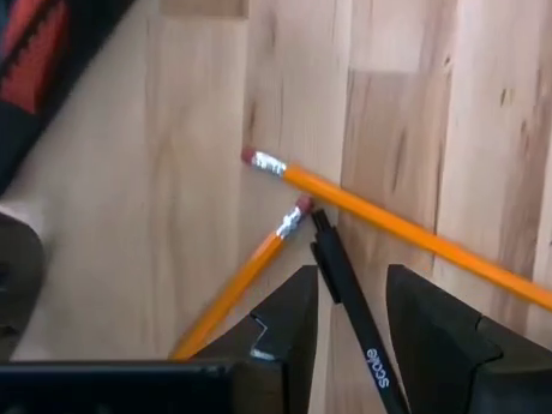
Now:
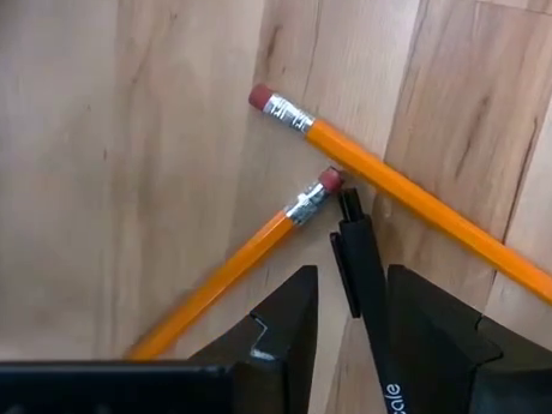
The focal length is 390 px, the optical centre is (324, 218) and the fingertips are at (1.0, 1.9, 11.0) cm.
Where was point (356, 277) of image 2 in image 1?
[333, 272]
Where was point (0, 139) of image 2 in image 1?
[67, 208]
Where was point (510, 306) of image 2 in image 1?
[450, 280]
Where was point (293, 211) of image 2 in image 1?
[280, 230]
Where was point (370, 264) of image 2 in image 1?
[342, 263]
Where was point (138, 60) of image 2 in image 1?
[161, 140]
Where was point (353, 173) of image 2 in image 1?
[320, 198]
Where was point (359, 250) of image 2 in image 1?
[332, 253]
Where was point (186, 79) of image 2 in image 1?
[195, 148]
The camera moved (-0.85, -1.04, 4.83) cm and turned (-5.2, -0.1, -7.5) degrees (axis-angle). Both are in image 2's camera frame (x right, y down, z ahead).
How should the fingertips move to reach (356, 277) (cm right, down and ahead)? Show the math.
Same point in image 1: (333, 272)
Lens distortion: small
Corrected for the turn = (333, 272) rotated by (5.2, 0.1, 7.5) degrees = (329, 237)
Parallax in y = 237 - 277 = -40 px
Pixels from centre = 237 - 218 = 19 px
Depth = (focal length * move down - pixels from centre * move ahead) / parallax = (390 * (-1.04) - 19 * 4.83) / (-40) = (-405.6 - 91.77) / (-40) = -497.37 / (-40) = 12.4 cm
Right of the camera = (x - centre x) * depth / focal length = (356 - 324) * 12.4 / 390 = 1.0 cm
Down from the camera = (y - centre y) * depth / focal length = (277 - 218) * 12.4 / 390 = 1.9 cm
From the fingertips = (right, down, depth) - fingertips = (1.0, 1.9, 12.4) - (1.0, 1.9, 11.0) = (0.0, 0.0, 1.4) cm
Between the fingers? maybe
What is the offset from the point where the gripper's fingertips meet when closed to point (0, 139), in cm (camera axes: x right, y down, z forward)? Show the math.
Same point in image 1: (67, 208)
Lens distortion: small
Corrected for the turn = (67, 208) rotated by (5.2, 0.1, 7.5) degrees = (71, 139)
Parallax in x = 71 - 0 = 71 px
Pixels from centre = 71 - 324 = -253 px
Depth = (focal length * move right - pixels from centre * move ahead) / parallax = (390 * (-0.85) - (-253) * 4.83) / 71 = (-331.5 - (-1221.99)) / 71 = 890.49 / 71 = 12.5 cm
Right of the camera = (x - centre x) * depth / focal length = (0 - 324) * 12.5 / 390 = -10.4 cm
Down from the camera = (y - centre y) * depth / focal length = (139 - 218) * 12.5 / 390 = -2.5 cm
From the fingertips = (right, down, depth) - fingertips = (-10.4, -2.5, 12.5) - (1.0, 1.9, 11.0) = (-11.4, -4.4, 1.5) cm
Between the fingers? no
